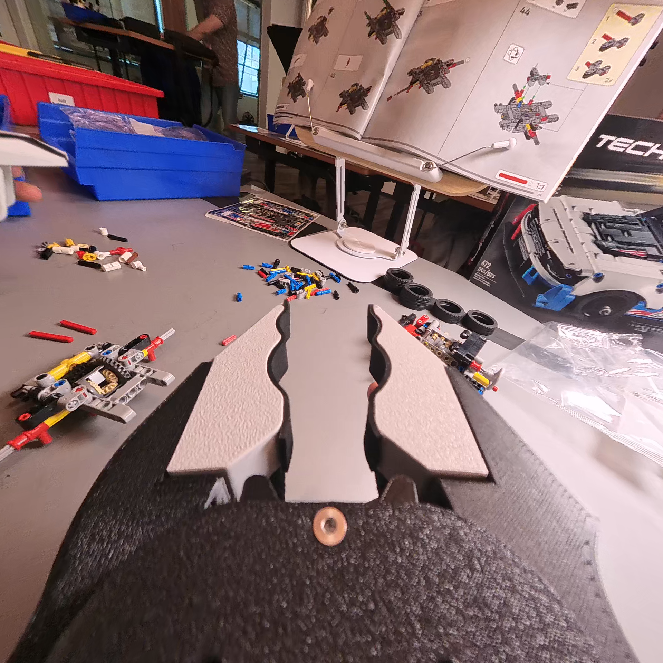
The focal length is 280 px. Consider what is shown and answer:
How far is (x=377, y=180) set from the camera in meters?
1.88

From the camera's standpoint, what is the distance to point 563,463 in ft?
0.78

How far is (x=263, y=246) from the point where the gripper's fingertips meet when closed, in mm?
346

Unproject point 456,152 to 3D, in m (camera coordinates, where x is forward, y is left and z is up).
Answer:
(0.336, -0.151, 0.217)

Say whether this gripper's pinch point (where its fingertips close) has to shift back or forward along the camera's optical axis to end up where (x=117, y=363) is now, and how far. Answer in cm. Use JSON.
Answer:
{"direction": "forward", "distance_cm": 4.2}

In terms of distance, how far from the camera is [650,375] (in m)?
0.28

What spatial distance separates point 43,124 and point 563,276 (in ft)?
2.96

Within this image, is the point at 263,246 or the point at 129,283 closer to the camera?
the point at 129,283

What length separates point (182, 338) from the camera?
26.3 cm

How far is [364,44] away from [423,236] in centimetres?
259.6

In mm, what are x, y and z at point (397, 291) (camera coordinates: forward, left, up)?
(421, -99, 60)

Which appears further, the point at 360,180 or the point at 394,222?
the point at 394,222

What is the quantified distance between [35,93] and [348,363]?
84.5cm

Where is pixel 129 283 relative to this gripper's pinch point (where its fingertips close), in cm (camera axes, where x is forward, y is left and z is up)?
(15.8, 22.5, 3.9)

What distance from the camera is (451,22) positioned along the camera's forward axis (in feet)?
1.08

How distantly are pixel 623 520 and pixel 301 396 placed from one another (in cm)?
26.1

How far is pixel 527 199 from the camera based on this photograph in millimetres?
423

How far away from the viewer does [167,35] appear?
2.45m

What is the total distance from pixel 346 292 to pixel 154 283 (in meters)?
0.24

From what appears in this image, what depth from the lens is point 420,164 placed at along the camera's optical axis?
0.35 metres

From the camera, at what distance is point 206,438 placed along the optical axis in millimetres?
69

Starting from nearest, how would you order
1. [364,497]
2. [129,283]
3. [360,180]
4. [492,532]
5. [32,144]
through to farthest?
[492,532], [364,497], [32,144], [129,283], [360,180]

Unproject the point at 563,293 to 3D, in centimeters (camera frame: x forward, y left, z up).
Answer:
(41.4, -34.4, 5.7)

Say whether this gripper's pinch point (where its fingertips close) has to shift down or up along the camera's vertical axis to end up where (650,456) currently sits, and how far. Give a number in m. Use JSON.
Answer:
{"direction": "down", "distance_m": 0.118}

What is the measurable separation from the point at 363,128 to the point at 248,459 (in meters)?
0.45

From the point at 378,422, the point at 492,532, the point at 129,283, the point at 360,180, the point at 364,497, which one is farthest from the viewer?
the point at 360,180

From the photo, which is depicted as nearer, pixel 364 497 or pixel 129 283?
pixel 364 497
